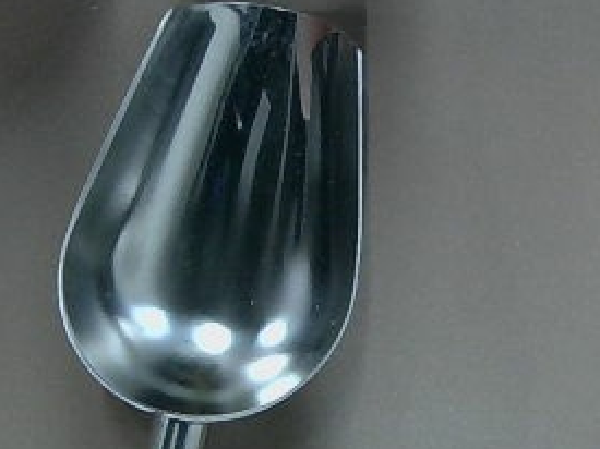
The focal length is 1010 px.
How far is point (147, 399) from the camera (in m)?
0.329
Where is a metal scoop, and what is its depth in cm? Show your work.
Pixel: (214, 236)
Edges: (59, 293), (284, 395)
Apparent size = √((284 − 59)² + (395 − 293)²) = 247 px
Real size ≈ 8.1 cm
Distance from the camera = focal length × real size ÷ apparent size = 1010 × 8.1 ÷ 247 = 33.1 cm
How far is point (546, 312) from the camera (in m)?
0.372
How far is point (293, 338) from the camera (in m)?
0.339
